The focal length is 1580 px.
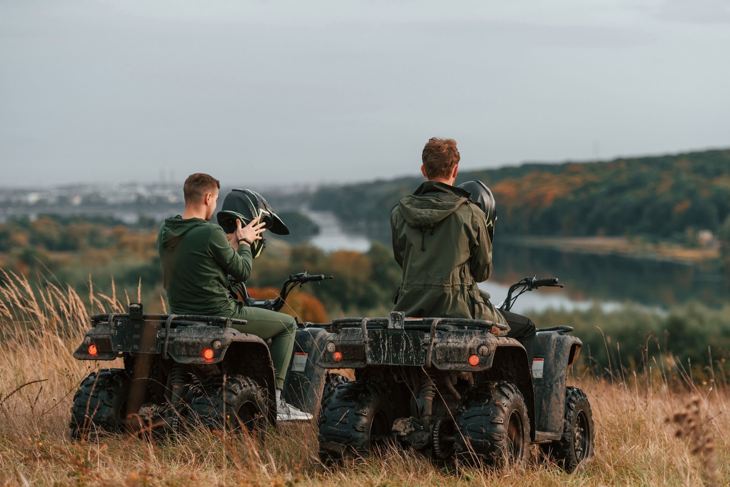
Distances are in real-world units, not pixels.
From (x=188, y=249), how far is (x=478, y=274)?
182 cm

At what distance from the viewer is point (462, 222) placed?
8.40 metres

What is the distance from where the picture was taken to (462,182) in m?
9.40

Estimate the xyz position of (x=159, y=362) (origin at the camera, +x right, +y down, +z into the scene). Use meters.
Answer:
(-1.28, 0.74, 9.81)

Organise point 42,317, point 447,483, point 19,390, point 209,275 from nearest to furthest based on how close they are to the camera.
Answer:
point 447,483, point 209,275, point 19,390, point 42,317

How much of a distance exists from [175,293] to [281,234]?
52.1 inches

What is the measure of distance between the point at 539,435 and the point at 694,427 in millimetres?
3845

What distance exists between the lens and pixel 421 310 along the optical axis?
28.1 feet

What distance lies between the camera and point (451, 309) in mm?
8414

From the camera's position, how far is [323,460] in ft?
28.1

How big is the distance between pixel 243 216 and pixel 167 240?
114 cm

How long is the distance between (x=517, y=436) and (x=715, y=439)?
4321mm

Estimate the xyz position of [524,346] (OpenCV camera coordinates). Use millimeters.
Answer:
(937, 604, 9281)

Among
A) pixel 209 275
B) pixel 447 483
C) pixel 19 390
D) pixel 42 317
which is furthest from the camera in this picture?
pixel 42 317

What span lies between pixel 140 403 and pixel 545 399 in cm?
251

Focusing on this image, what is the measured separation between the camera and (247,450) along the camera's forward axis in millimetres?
8469

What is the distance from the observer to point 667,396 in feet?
41.4

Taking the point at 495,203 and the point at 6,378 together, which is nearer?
the point at 495,203

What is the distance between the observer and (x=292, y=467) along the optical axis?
29.4ft

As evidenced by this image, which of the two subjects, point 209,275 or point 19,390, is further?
point 19,390

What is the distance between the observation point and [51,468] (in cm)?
827

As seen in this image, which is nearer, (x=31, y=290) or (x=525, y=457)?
(x=525, y=457)

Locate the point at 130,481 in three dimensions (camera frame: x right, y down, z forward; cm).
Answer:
(-88, 90, 595)
